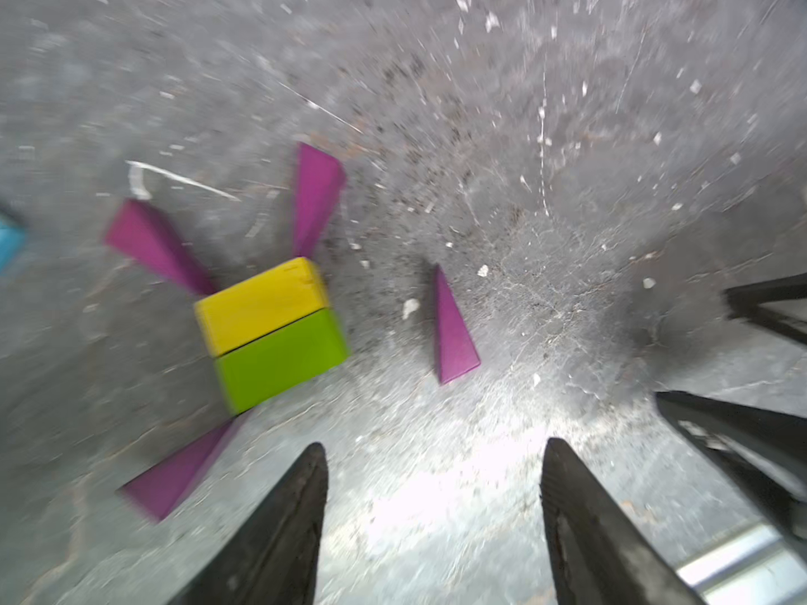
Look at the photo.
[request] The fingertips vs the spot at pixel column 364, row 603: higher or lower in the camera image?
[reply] higher
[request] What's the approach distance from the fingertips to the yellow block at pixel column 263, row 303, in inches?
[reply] around 4.2 in
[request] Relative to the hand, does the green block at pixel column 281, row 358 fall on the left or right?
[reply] left
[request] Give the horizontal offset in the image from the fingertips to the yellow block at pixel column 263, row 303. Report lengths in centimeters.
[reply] left: 9.2 cm
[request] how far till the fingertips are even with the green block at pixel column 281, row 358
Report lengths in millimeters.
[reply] around 92 mm
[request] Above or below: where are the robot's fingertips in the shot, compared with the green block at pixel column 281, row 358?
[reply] below
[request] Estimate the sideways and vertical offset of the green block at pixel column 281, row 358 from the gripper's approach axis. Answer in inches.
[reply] left: 3.2 in; down: 1.9 in
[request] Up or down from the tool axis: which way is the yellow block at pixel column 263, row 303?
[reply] down
